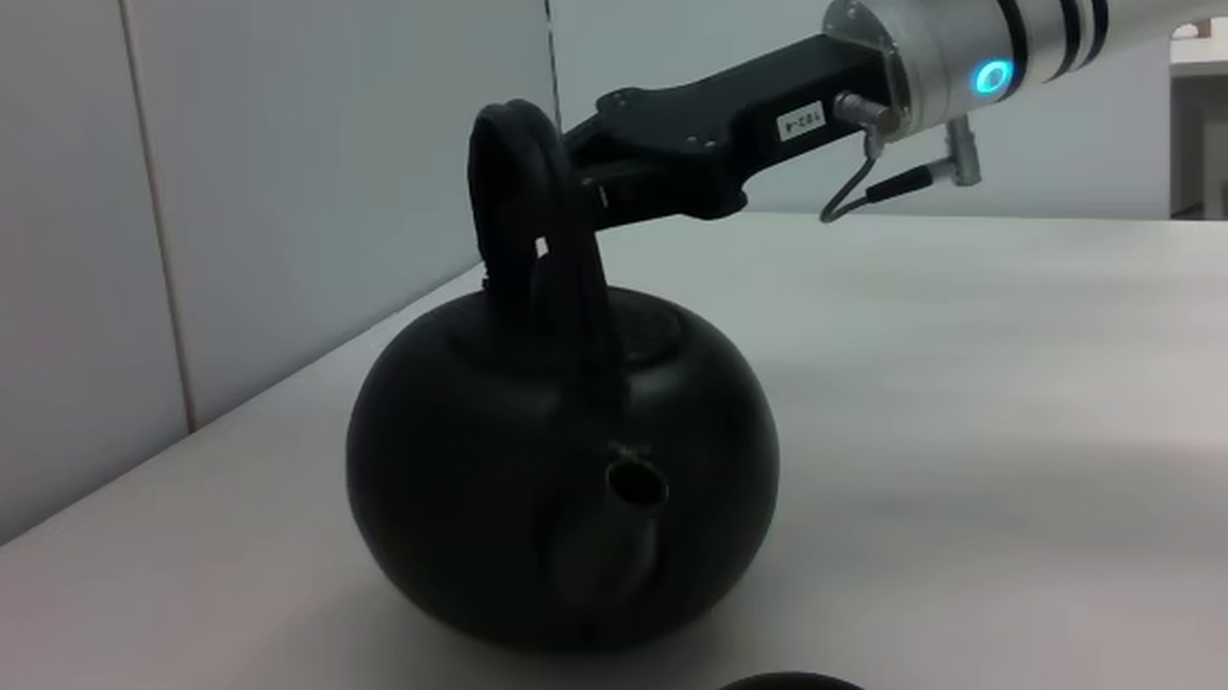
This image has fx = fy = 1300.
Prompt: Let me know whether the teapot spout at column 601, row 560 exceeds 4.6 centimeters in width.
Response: No

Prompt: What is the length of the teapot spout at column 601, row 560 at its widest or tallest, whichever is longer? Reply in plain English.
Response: The estimated length of the teapot spout at column 601, row 560 is 4.3 centimeters.

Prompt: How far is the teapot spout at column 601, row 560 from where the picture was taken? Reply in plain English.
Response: The teapot spout at column 601, row 560 appears at a camera distance of 34.7 centimeters.

